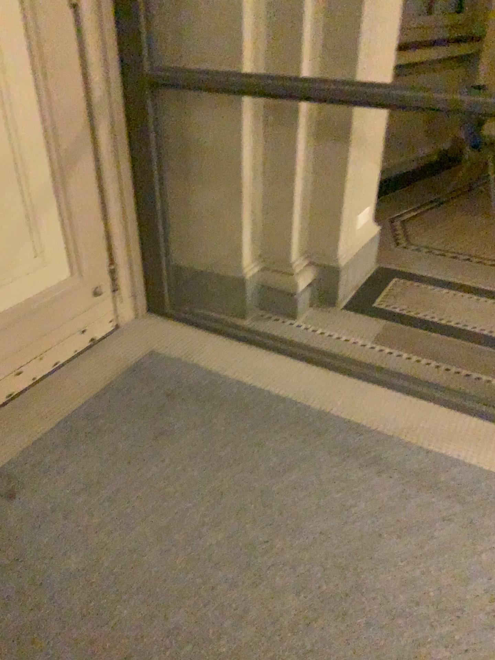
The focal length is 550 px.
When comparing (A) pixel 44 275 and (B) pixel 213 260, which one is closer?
(A) pixel 44 275

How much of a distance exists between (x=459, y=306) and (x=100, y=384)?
1.90 meters

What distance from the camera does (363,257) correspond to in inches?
127

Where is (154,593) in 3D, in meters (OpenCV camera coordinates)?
(-0.26, 0.76, 1.53)

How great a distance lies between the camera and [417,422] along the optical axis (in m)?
2.14

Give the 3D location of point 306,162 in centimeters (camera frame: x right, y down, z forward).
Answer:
(28, -75, 255)

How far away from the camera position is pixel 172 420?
84.6 inches

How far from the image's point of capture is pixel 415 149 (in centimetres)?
478

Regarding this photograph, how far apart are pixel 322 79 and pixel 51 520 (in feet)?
6.58

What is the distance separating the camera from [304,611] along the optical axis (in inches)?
58.5

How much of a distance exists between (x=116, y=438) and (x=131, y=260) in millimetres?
993

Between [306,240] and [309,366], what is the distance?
683mm

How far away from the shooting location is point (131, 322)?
279 centimetres

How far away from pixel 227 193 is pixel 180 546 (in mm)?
1590

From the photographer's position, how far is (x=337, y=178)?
8.76 ft

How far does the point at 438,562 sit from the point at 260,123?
189cm

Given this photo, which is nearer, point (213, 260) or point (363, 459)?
point (363, 459)

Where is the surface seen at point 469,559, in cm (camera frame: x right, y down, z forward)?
(66, 70, 162)

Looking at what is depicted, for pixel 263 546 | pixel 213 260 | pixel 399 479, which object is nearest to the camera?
pixel 263 546

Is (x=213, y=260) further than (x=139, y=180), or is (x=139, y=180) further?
(x=213, y=260)

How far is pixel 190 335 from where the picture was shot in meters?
2.69

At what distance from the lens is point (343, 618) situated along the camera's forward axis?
1.47m

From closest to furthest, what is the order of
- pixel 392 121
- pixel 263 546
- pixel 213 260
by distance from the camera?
1. pixel 263 546
2. pixel 213 260
3. pixel 392 121
